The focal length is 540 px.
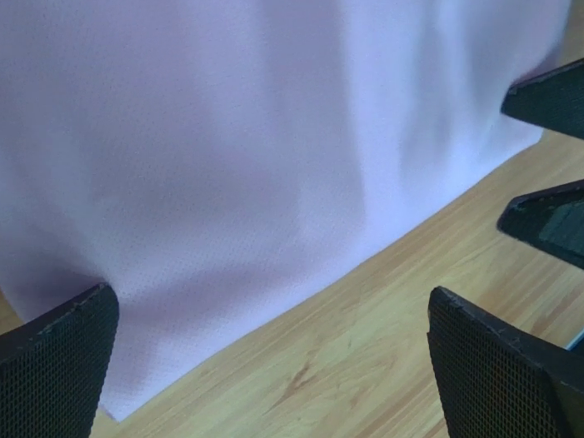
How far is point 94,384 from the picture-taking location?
0.128 metres

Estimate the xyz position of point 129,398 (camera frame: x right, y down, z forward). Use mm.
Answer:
(-50, 56, 164)

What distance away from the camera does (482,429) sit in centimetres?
10.9

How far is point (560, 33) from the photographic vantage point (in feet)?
0.823

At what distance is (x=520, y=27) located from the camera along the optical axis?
0.743 ft

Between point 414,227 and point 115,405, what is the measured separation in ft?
0.469

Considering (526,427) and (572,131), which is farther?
(572,131)

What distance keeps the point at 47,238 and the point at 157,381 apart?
0.062 m

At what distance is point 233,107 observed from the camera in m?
0.152

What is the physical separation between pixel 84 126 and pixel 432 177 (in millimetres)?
150

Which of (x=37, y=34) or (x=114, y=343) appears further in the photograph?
(x=114, y=343)

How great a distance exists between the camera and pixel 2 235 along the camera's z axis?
0.126 m

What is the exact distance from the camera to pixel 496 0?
209 mm

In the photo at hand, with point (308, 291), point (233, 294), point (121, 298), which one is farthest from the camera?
point (308, 291)

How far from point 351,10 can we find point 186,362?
4.78 inches

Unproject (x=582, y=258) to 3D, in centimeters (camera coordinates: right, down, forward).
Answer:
(8.7, 1.2, 16.3)

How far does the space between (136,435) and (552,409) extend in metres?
0.144

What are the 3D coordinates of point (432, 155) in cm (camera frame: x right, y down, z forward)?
(5.7, -2.6, 22.3)

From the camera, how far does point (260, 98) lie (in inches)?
6.17

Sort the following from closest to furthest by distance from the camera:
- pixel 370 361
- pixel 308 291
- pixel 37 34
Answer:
pixel 37 34 → pixel 308 291 → pixel 370 361

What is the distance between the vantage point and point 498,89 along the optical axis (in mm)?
235

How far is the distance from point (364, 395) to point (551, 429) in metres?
0.200

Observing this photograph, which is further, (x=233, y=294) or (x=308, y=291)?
(x=308, y=291)
